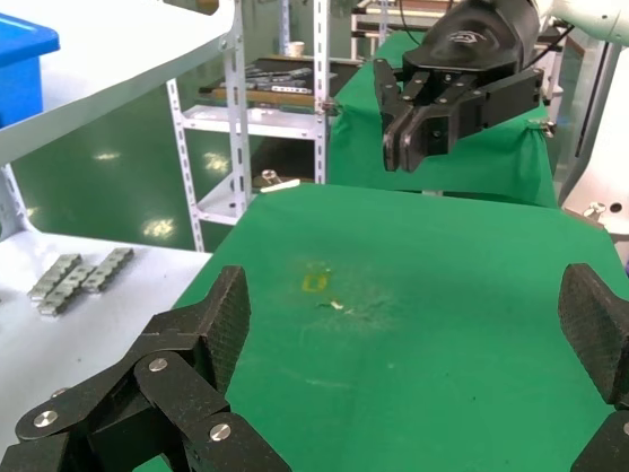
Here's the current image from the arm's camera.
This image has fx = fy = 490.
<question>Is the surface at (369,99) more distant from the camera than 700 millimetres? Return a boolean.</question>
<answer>true</answer>
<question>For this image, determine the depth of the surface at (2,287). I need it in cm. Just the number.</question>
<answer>86.1</answer>
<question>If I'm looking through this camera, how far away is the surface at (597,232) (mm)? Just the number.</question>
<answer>765</answer>
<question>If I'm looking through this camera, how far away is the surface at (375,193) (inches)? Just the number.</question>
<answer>34.8</answer>
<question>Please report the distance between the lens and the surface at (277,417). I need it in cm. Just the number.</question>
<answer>48.3</answer>
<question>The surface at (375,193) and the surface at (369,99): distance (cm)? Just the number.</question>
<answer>58.4</answer>
